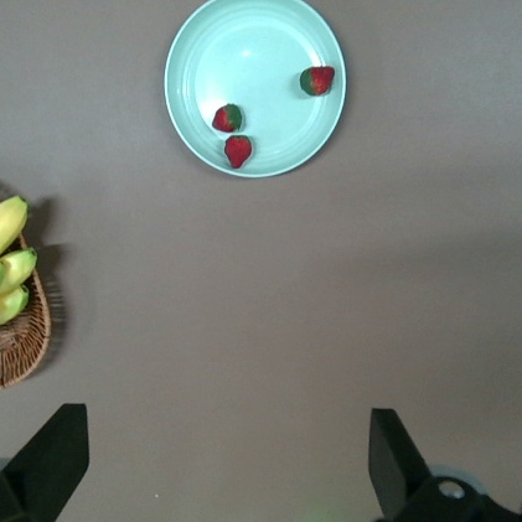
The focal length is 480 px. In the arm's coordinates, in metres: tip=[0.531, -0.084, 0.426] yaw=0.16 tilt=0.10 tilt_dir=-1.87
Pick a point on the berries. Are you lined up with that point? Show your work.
Berries: at (318, 79)
Where the gripper would land: (267, 242)
Error right in the picture ≈ 0.058 m
Error up in the picture ≈ 0.182 m
Picture right, in the arm's axes = (cos(yaw), sin(yaw)) = (cos(0.16), sin(0.16)) = (0.987, 0.159)
Picture up, in the arm's axes = (-sin(yaw), cos(yaw)) = (-0.159, 0.987)
Move = error right * picture right + error up * picture up = 0.058 * (0.987, 0.159) + 0.182 * (-0.159, 0.987) = (0.028, 0.189) m
New position = tip + move = (0.531, -0.084) + (0.028, 0.189) = (0.559, 0.105) m
Distance to move = sqrt(0.028^2 + 0.189^2) = 0.191 m
Lined up (within 0.02 m)? 0.191 >= 0.02, so no
